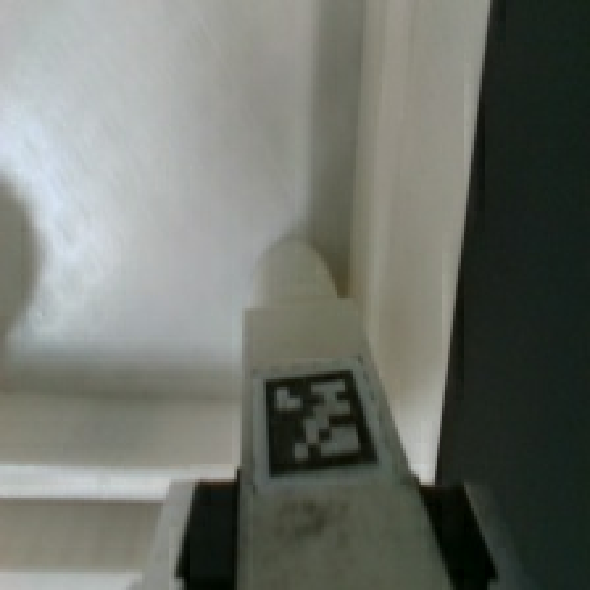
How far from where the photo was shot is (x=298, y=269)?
0.121m

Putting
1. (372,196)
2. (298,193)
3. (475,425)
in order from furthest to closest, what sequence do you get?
(475,425)
(298,193)
(372,196)

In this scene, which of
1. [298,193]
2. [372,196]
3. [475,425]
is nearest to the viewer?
[372,196]

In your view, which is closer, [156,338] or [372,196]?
[372,196]

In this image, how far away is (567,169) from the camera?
150mm

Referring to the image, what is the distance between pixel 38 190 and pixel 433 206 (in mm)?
122

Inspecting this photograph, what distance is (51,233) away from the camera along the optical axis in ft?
0.445

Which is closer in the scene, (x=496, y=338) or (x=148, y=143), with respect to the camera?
(x=148, y=143)

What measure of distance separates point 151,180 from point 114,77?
0.066 feet

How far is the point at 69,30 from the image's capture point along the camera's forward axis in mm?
125

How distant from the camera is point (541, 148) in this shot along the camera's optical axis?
5.79 inches

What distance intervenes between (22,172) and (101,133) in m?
0.026

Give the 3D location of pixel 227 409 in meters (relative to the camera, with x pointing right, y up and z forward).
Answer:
(-0.026, -0.024, 0.149)

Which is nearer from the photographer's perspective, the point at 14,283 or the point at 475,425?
the point at 14,283

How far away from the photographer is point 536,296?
15.8 centimetres

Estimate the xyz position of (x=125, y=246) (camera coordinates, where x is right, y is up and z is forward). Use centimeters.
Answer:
(-5.8, 0.8, 13.9)

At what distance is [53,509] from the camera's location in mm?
145

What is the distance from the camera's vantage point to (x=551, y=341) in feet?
0.533

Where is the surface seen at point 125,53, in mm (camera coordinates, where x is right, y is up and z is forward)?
(-53, 41, 128)

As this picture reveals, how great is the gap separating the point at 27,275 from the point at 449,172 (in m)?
0.134

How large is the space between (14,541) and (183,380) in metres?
0.062

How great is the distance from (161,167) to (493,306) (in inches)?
4.82

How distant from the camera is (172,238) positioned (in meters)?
0.139
